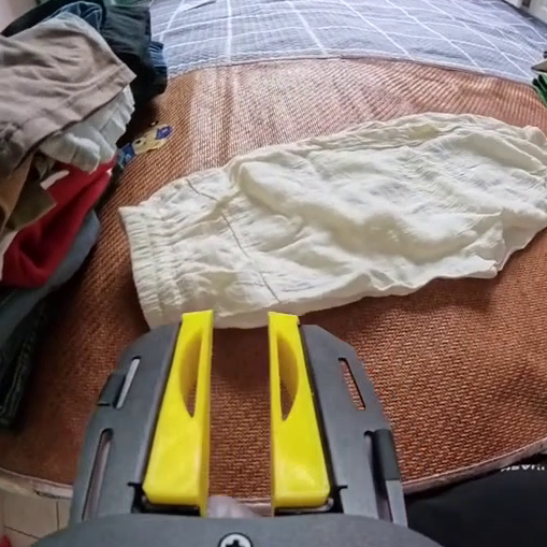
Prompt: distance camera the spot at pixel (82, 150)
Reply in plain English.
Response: The spot at pixel (82, 150) has a depth from the camera of 14 in.

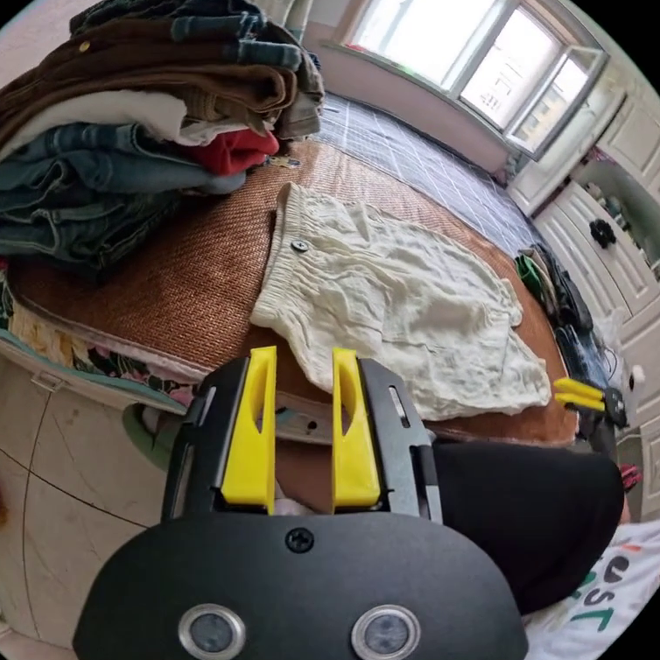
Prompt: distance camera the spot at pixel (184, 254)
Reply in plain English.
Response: The spot at pixel (184, 254) has a depth from the camera of 20 in.

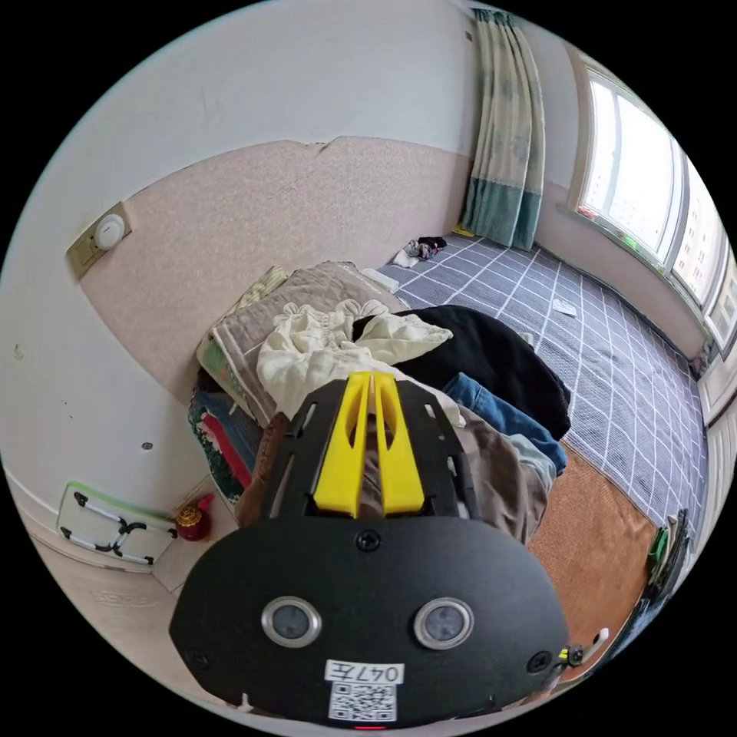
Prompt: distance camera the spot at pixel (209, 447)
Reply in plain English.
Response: The spot at pixel (209, 447) has a depth from the camera of 24 in.

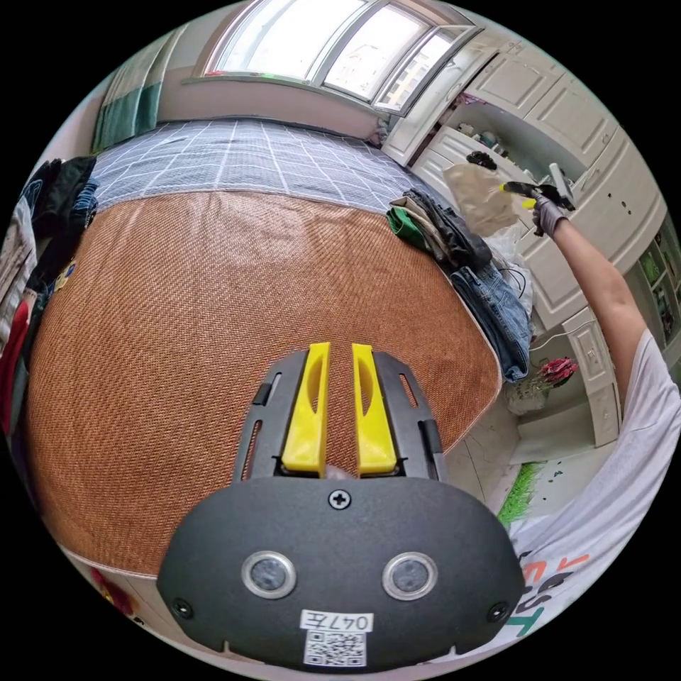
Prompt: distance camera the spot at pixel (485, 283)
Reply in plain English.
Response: The spot at pixel (485, 283) has a depth from the camera of 46 in.

